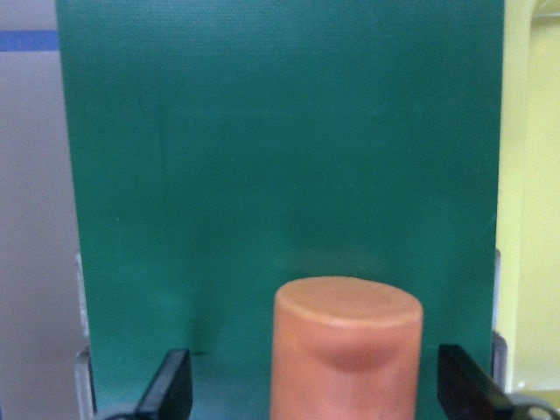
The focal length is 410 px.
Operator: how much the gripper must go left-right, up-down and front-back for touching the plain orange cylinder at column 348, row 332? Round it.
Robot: Right by 1cm, up by 2cm, back by 3cm
